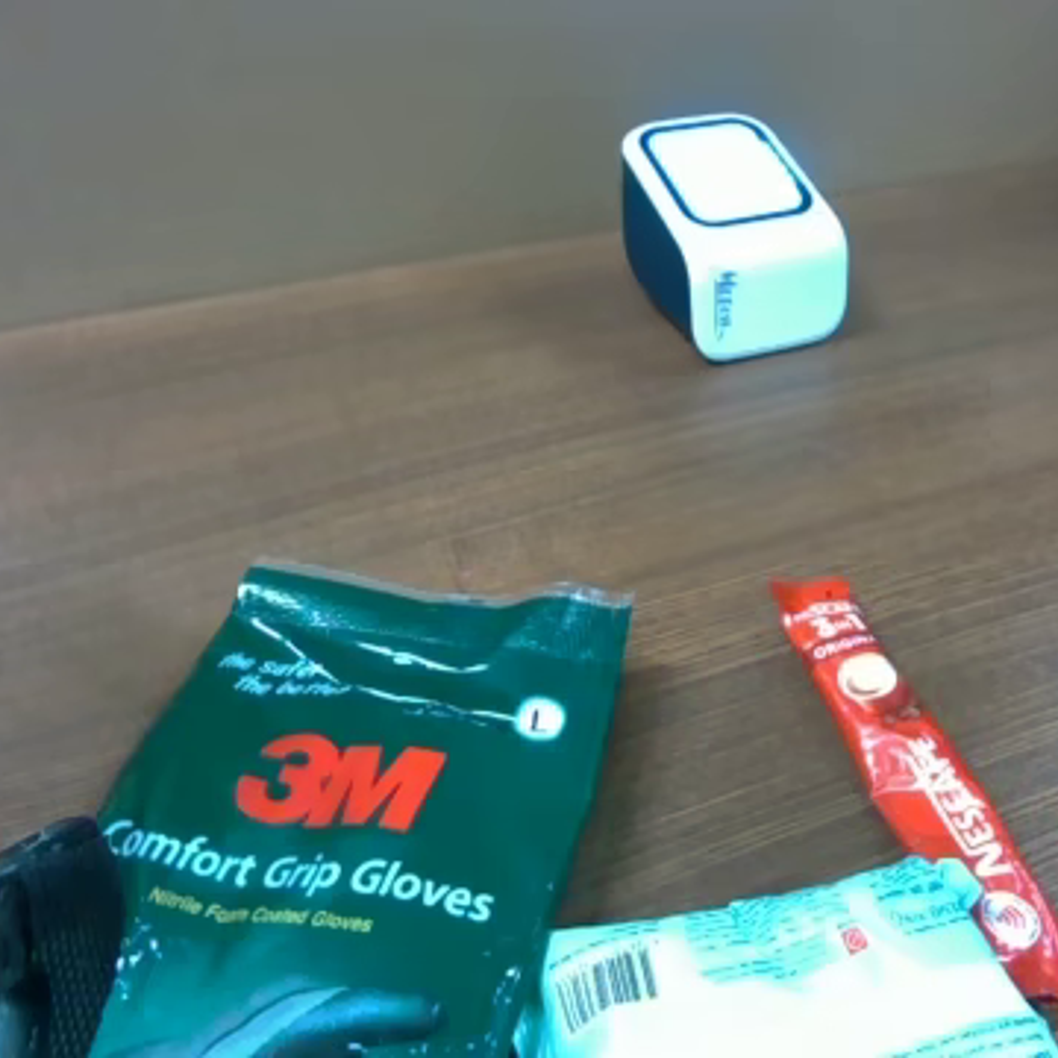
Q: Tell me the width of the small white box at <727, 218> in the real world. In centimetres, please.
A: Maybe 11.2 cm.
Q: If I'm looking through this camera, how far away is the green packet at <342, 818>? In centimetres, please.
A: Close to 25.3 cm.
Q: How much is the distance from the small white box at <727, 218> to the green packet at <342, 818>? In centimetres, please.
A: I'd say 33.8 cm.
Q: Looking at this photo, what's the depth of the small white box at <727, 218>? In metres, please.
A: The camera is 0.467 m from the small white box at <727, 218>.
